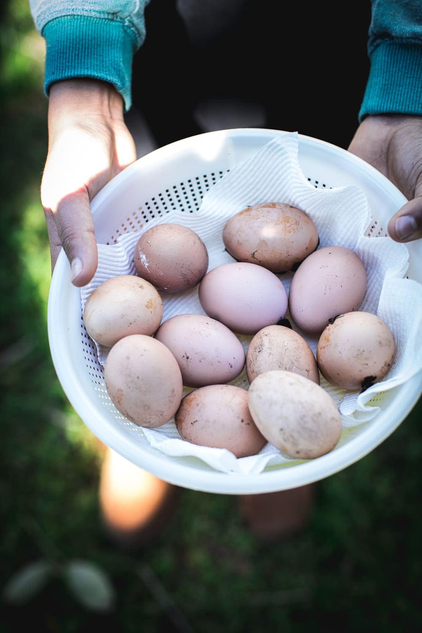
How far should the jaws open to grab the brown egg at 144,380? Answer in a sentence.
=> It's about 4.5 cm across.
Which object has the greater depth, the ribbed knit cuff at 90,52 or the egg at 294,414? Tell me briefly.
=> Farther: the ribbed knit cuff
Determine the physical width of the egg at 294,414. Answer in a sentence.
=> It's about 4.3 cm across.
